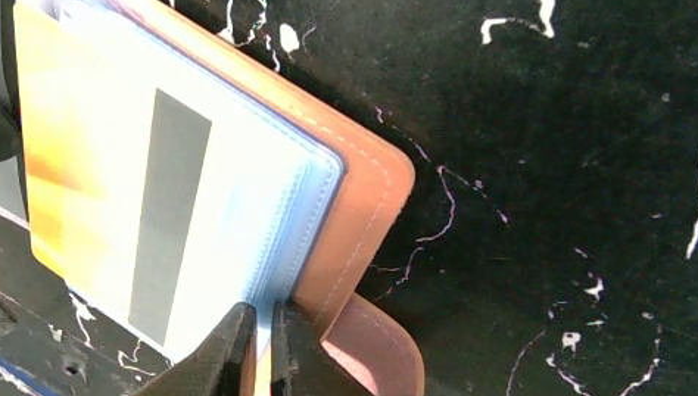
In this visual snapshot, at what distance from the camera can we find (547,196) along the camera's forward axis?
4.08 inches

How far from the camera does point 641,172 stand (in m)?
0.09

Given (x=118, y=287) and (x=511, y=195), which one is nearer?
(x=511, y=195)

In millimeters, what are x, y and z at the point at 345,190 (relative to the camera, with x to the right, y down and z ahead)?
(-1, -1, 119)

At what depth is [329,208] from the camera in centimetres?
12.2

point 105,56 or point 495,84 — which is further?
point 105,56

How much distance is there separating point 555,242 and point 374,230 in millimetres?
32

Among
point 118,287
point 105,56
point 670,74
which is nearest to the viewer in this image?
point 670,74

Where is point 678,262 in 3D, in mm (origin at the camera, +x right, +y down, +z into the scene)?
(49, 10, 99)

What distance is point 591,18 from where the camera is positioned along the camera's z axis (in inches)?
3.41

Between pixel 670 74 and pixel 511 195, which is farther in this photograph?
pixel 511 195

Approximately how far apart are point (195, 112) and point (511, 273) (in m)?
0.07

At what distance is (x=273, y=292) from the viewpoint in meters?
0.14

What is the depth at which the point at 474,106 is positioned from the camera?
3.99 inches

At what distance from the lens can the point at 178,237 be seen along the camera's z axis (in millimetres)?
146

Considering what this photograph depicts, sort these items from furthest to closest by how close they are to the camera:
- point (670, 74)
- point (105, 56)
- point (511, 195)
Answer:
point (105, 56) > point (511, 195) > point (670, 74)

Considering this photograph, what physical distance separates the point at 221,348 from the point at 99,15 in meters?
0.07

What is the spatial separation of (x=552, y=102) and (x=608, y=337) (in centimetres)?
4.4

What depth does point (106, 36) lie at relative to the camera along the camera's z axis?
4.93 inches

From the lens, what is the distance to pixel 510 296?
0.12 metres

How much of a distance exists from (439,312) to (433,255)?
0.01m

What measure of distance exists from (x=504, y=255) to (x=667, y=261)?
0.083ft

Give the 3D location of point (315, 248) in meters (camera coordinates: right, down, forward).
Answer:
(-0.007, 0.010, 0.129)
